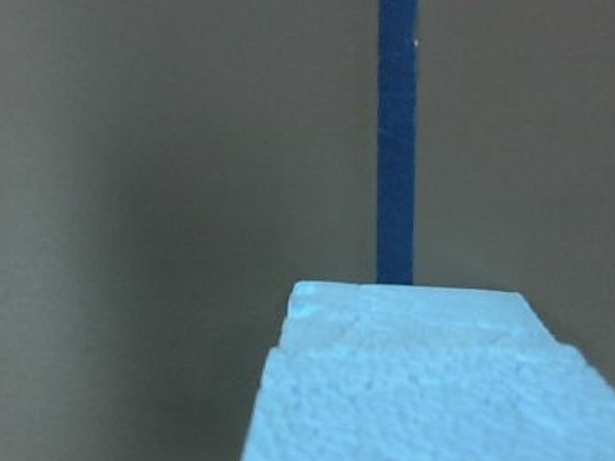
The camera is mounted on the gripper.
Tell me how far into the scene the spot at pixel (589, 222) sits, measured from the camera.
19.8 centimetres
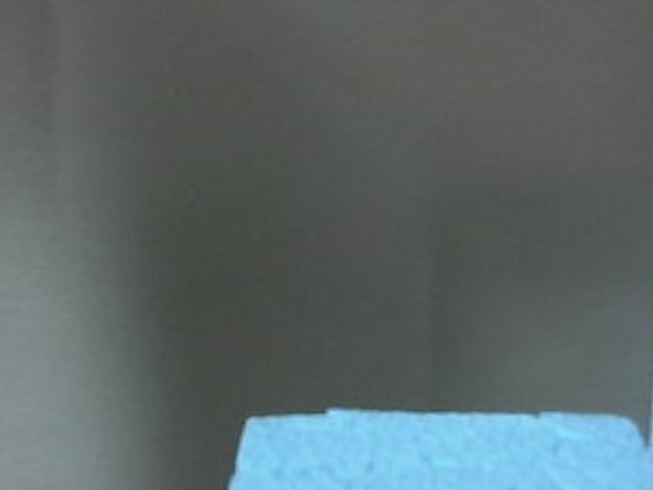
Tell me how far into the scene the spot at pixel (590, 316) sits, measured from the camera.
27.6 centimetres
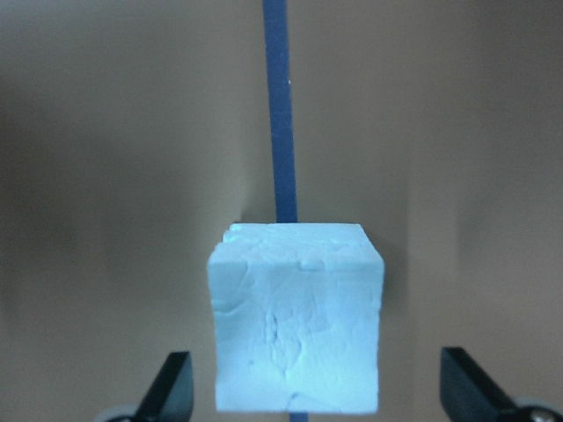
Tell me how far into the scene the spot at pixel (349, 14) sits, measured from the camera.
17.4 centimetres
